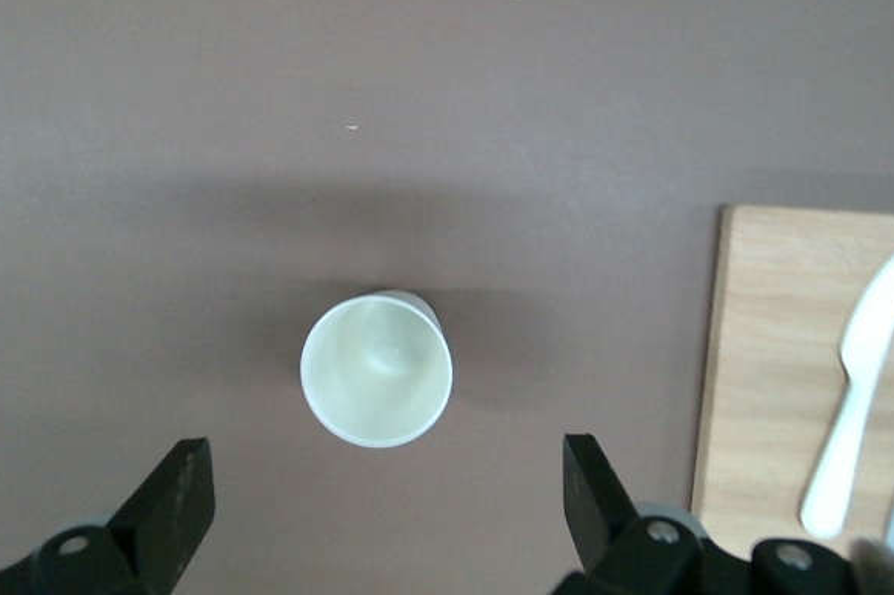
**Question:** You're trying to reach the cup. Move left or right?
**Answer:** left

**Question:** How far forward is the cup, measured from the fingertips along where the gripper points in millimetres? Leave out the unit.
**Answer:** 206

